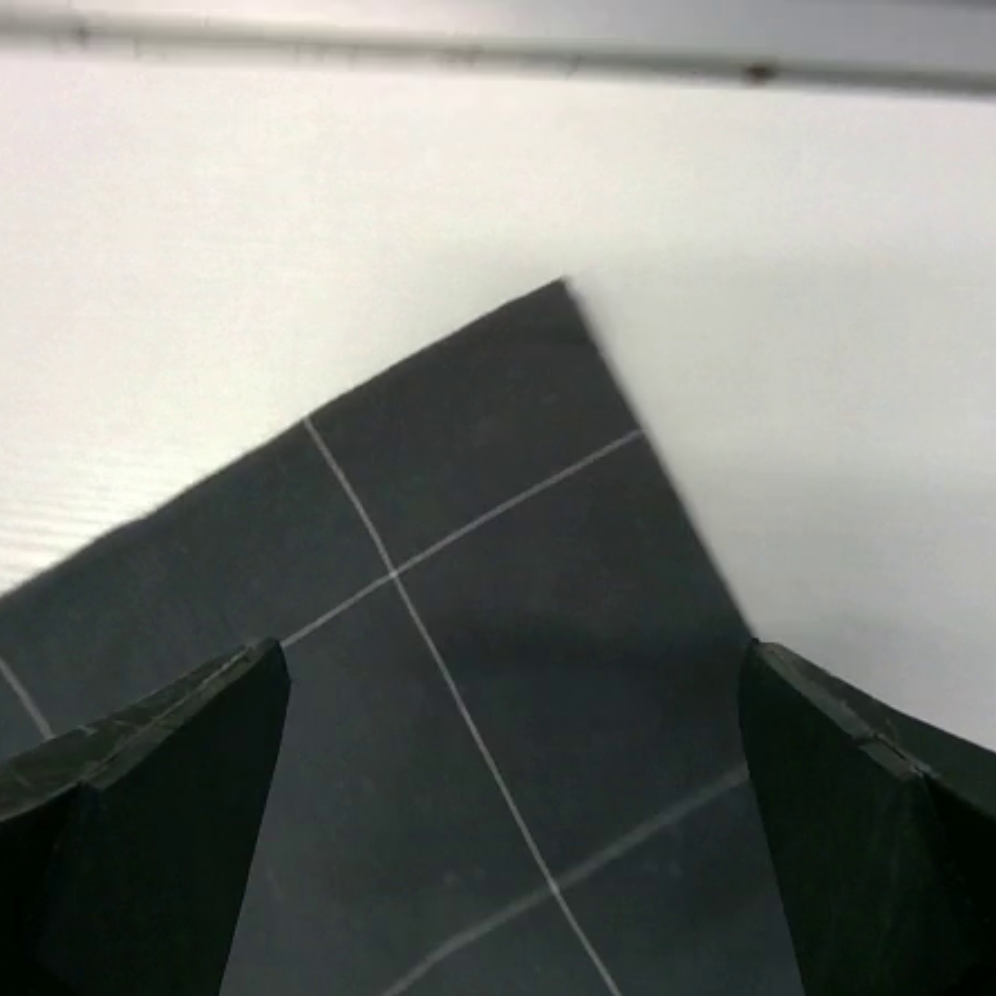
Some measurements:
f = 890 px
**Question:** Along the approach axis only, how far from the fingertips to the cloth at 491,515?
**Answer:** 2.8in

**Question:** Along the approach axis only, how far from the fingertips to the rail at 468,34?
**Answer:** 7.4in

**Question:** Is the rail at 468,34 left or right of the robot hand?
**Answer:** left

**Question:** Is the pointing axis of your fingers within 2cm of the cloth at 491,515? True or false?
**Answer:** false

